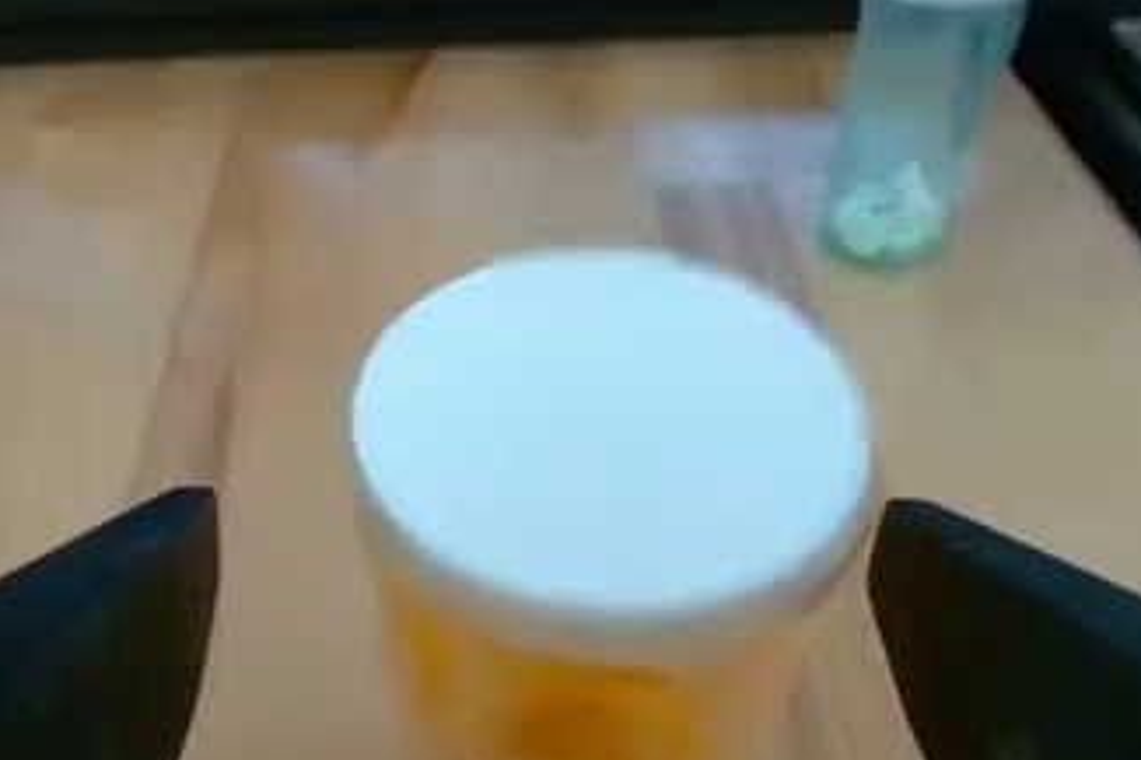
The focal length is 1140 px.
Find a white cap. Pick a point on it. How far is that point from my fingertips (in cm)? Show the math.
Where the fingertips would meet: at (552, 551), depth: about 11.0 cm
White cap: at (610, 593), depth: about 8.7 cm
Ahead = object depth - fingertip depth = 8.7 - 11.0 = -2.3 cm
Right of the fingertips: about 0.2 cm
Down from the fingertips: about -0.1 cm
Distance = sqrt(ahead^2 + right^2 + down^2) = sqrt((-2.3)^2 + 0.2^2 + (-0.1)^2) = 2.3 cm
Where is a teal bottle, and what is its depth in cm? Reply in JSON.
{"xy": [925, 75], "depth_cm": 19.2}
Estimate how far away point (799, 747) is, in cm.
14.5
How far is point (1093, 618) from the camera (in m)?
0.08
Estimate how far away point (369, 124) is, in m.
0.27
